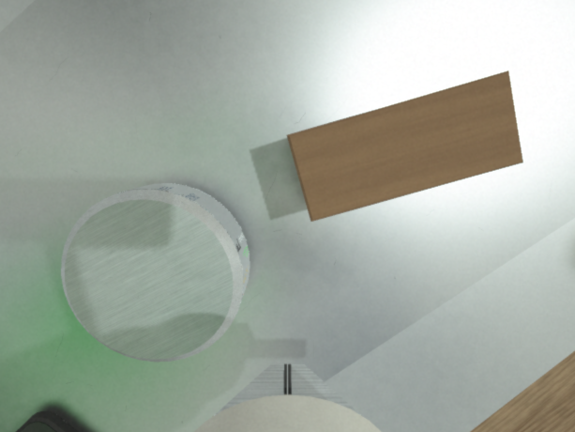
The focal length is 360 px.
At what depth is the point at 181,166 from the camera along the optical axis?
0.192 m

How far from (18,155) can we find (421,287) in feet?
0.744

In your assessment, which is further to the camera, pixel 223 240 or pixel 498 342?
pixel 498 342

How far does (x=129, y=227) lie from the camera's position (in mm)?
162

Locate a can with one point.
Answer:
[156, 271]

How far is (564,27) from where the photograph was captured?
17.6 cm

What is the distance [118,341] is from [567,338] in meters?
0.244

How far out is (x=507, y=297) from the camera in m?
0.203

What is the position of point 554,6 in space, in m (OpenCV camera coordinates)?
(0.128, -0.101, 0.174)

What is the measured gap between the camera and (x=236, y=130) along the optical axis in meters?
0.188

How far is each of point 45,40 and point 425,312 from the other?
243mm

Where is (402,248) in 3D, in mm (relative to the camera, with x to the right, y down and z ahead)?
(63, 18, 198)

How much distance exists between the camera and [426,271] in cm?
20.0

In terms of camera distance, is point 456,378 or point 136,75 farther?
point 456,378

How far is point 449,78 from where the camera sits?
18.1 cm

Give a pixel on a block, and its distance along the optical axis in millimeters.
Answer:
[408,146], 147 millimeters

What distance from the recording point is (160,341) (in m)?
0.172

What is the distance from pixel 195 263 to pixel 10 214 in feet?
0.376

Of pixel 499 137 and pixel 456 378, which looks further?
pixel 456 378
